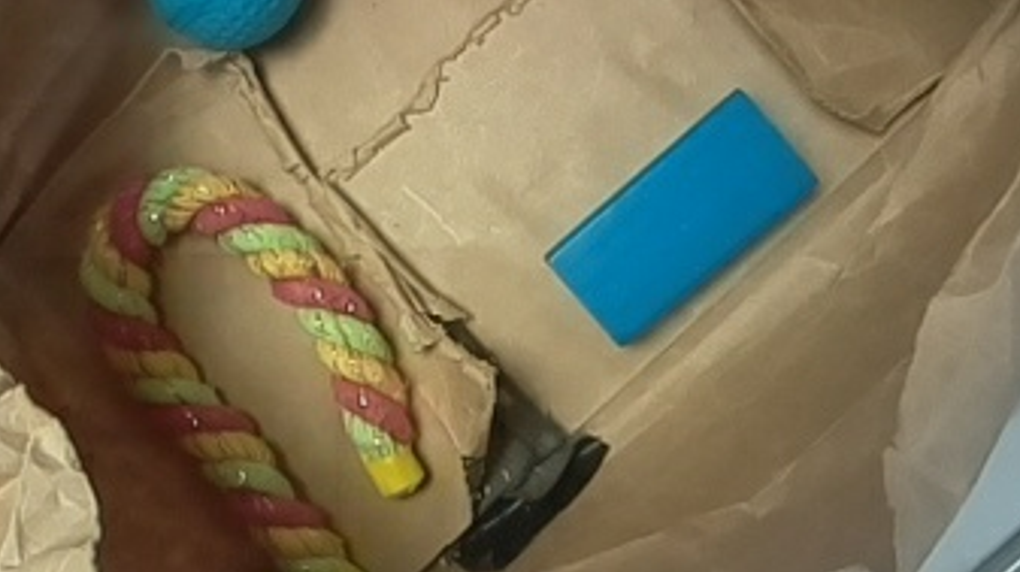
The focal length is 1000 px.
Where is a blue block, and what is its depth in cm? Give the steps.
Location: (685, 216)
Edges: (584, 308), (783, 136)
Span in the image = sqrt((783 - 584)^2 + (308 - 136)^2) = 263 px
Actual span: about 6.3 cm
Distance = focal length * actual span / span in the image = 1000 * 6.3 / 263 = 24.0 cm
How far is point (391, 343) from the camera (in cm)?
26.8
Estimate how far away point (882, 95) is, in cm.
23.9
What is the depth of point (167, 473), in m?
0.274
